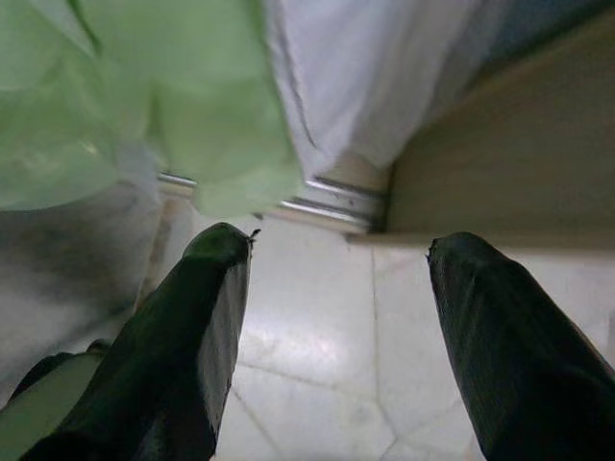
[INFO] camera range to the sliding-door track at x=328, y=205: 60.3cm
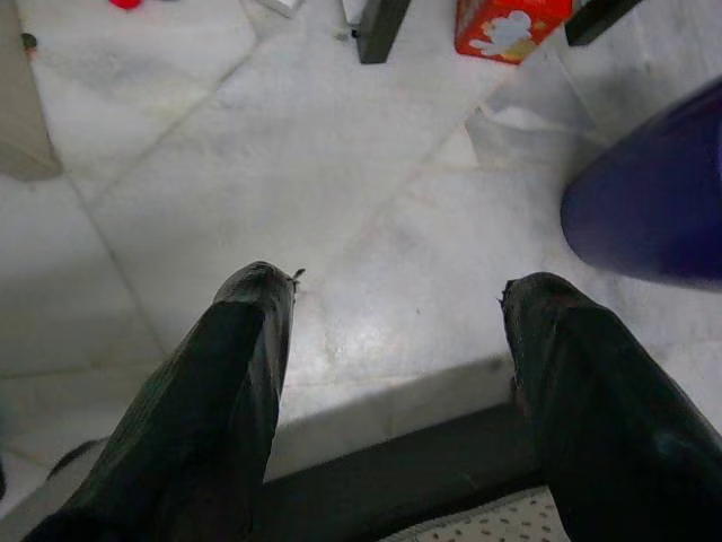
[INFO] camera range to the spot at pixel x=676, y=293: 81.3cm
